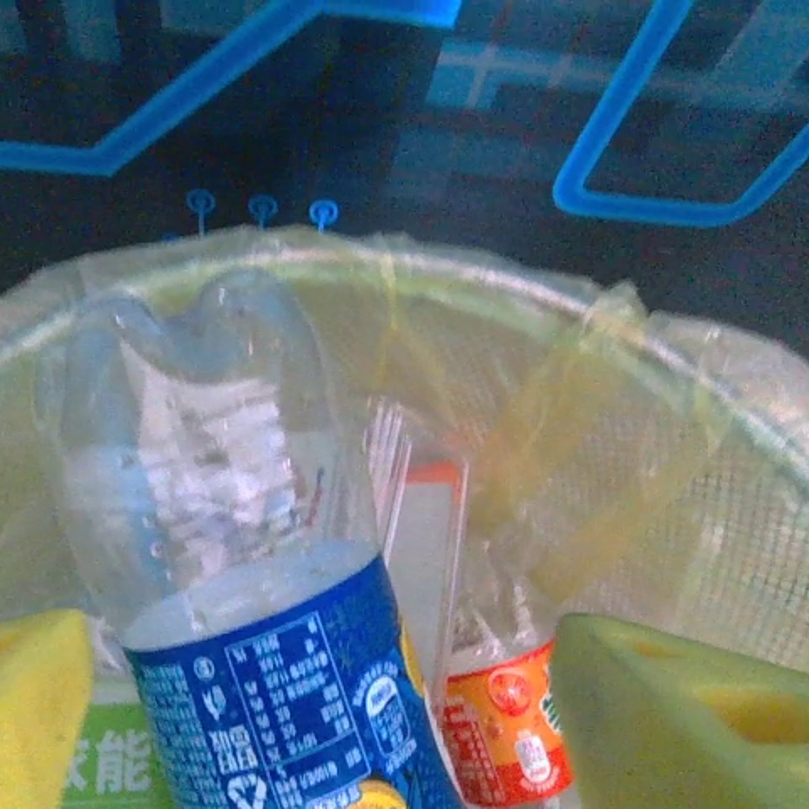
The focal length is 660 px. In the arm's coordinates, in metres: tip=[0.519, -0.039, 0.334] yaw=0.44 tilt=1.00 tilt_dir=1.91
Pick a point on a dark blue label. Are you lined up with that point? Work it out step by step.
Dark blue label: pixel (278, 675)
Where the gripper would land if it went straight down: (300, 666)
Gap right in the picture ≈ -0.003 m
Gap up in the picture ≈ -0.002 m
Picture right, in the arm's axes = (cos(yaw), sin(yaw)) = (cos(0.44), sin(0.44)) = (0.905, 0.426)
Picture up, in the arm's axes = (-sin(yaw), cos(yaw)) = (-0.426, 0.905)
Move = gap right * picture right + gap up * picture up = -0.003 * (0.905, 0.426) + (-0.002) * (-0.426, 0.905) = (-0.002, -0.003) m
New position = tip + move = (0.519, -0.039) + (-0.002, -0.003) = (0.517, -0.042) m
Distance to move = sqrt((-0.002)^2 + (-0.003)^2) = 0.004 m
Lined up (within 0.02 m)? 0.004 < 0.02, so yes
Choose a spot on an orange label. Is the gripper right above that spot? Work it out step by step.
Orange label: pixel (504, 742)
Where the gripper would land if it went straight down: (300, 666)
Gap right in the picture ≈ 0.079 m
Gap up in the picture ≈ -0.006 m
Picture right, in the arm's axes = (cos(yaw), sin(yaw)) = (cos(0.44), sin(0.44)) = (0.905, 0.426)
Picture up, in the arm's axes = (-sin(yaw), cos(yaw)) = (-0.426, 0.905)
Move = gap right * picture right + gap up * picture up = 0.079 * (0.905, 0.426) + (-0.006) * (-0.426, 0.905) = (0.074, 0.028) m
New position = tip + move = (0.519, -0.039) + (0.074, 0.028) = (0.593, -0.011) m
Distance to move = sqrt(0.074^2 + 0.028^2) = 0.079 m
Lined up (within 0.02 m)? 0.079 >= 0.02, so no
